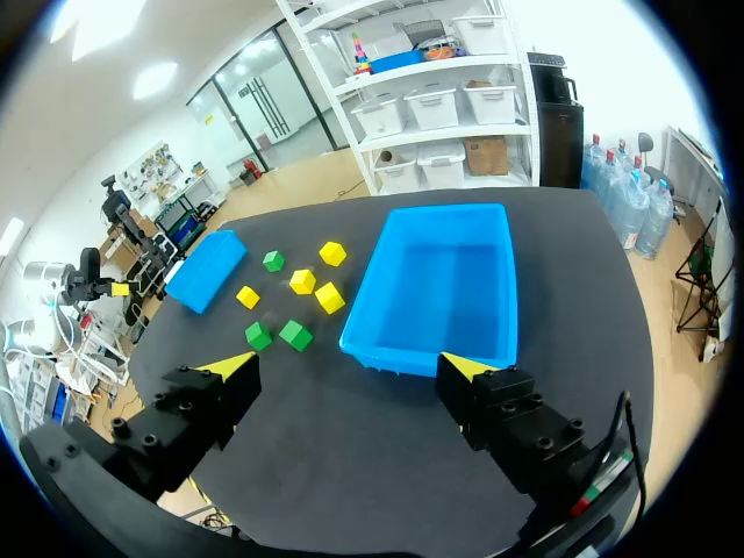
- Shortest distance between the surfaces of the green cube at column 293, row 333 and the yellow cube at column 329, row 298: 1.6 in
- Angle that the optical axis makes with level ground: 46°
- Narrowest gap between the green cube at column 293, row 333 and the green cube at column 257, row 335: 1.6 in
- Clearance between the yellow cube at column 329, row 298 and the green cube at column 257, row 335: 4.0 in
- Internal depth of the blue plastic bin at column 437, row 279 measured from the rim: 2.8 in
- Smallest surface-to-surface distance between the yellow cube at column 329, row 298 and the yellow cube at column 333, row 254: 2.7 in
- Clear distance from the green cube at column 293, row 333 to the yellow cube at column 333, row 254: 5.0 in
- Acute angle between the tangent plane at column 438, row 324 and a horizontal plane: 2°
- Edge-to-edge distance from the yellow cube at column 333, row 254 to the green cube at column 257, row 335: 6.1 in
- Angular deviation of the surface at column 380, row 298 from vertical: 2°
